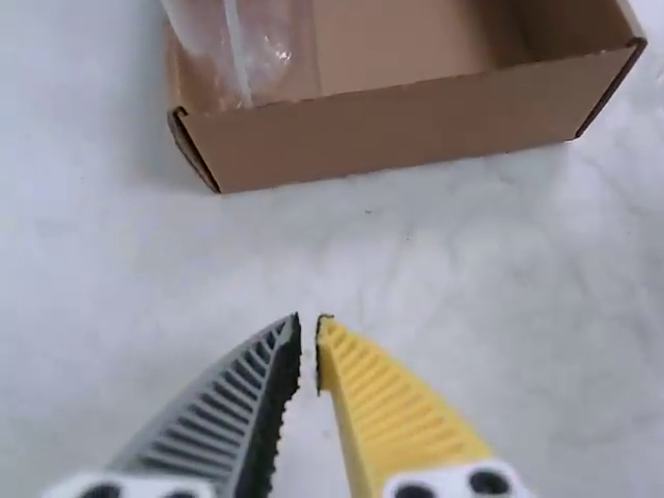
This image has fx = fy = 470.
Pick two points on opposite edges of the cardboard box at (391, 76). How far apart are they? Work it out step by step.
Actual span ≈ 15.0 cm
Endpoints: (171, 110), (644, 39)
Apparent span = sqrt((644 - 171)^2 + (110 - 39)^2) = 478 px
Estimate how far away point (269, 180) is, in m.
0.183
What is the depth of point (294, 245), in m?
0.180
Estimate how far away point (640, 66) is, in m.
0.209
